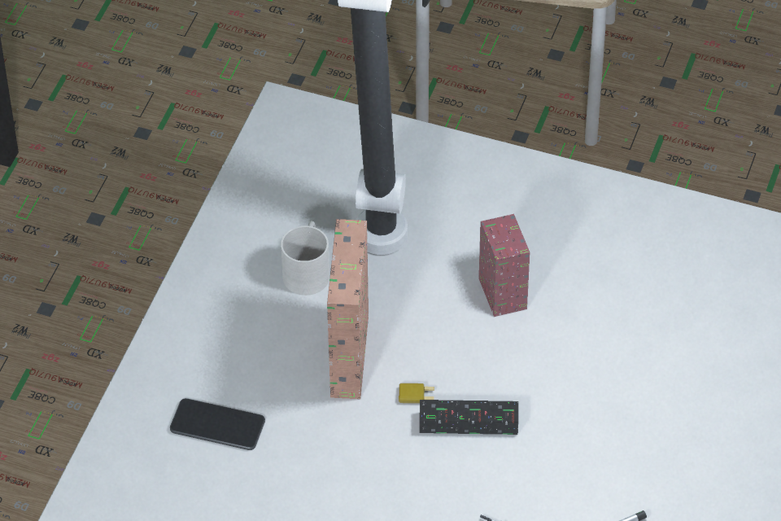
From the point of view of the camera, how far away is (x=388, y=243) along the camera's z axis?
5301mm

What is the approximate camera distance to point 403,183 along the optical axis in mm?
5255

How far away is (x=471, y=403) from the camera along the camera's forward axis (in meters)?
5.06

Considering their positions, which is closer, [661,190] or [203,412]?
[203,412]

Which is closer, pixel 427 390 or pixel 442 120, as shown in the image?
pixel 427 390

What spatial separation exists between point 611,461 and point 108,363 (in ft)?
4.61

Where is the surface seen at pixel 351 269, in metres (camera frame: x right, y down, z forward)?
(-0.068, 0.015, 4.957)

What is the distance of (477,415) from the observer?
16.541 feet

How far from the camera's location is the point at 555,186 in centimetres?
543.0

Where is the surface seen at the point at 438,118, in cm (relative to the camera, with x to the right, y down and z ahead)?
(10.7, -31.9, 646.2)

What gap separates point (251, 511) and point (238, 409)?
22.2cm

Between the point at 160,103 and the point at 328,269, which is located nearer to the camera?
the point at 328,269

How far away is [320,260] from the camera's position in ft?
17.07

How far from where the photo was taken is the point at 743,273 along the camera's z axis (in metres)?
5.29

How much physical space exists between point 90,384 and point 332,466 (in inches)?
43.51

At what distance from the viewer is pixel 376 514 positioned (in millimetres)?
4954

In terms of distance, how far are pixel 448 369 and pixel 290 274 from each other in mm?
343
